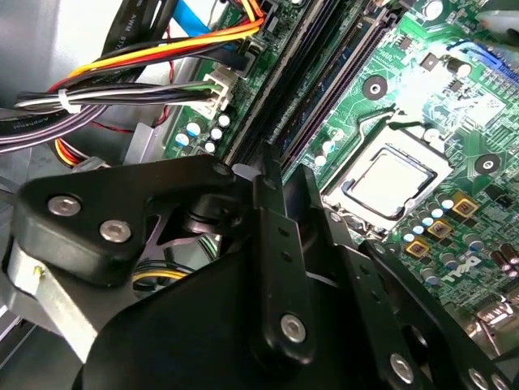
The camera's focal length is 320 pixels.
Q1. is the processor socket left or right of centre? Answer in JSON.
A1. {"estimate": "right"}

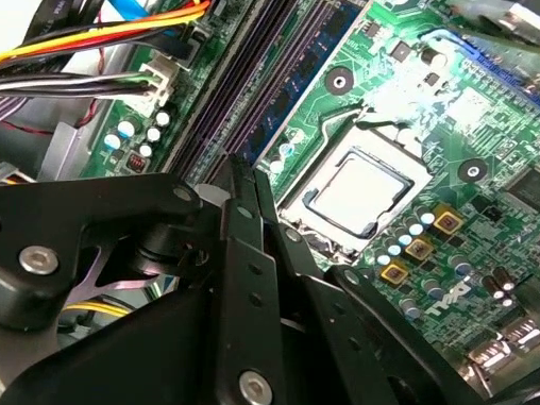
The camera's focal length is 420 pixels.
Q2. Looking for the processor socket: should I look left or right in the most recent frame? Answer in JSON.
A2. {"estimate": "right"}

